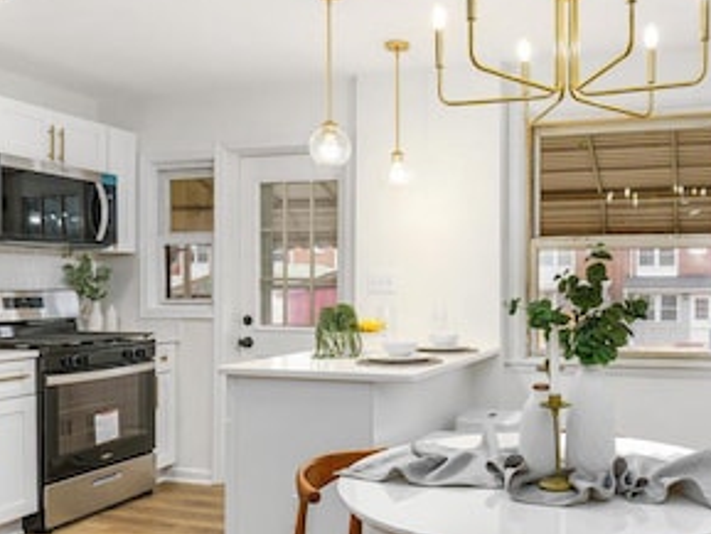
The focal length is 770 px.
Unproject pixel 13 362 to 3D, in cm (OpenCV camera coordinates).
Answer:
(-162, 48, 408)

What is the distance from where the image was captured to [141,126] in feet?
17.7

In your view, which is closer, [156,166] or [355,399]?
[355,399]

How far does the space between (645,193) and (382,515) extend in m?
2.88

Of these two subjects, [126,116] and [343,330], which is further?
[126,116]

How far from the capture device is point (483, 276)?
4.15 m

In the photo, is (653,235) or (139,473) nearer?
(653,235)

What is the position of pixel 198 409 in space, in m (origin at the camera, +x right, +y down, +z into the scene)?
(-0.97, 0.92, 5.15)

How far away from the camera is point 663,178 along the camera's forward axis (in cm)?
392

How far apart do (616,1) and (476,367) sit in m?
1.96

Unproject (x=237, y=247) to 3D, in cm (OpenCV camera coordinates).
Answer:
(-70, -12, 504)

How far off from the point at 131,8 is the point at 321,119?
136 centimetres

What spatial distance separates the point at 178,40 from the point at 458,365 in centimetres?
219

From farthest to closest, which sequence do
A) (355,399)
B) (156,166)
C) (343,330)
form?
(156,166), (343,330), (355,399)

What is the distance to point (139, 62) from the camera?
459 centimetres

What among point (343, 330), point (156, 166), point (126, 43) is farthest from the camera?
point (156, 166)

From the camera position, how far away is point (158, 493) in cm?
487

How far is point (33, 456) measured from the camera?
13.6 feet

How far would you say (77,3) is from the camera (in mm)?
3673

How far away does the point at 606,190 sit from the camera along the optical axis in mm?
4042

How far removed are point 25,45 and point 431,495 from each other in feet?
11.6

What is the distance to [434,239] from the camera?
14.1ft

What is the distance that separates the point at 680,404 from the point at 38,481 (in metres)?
3.28
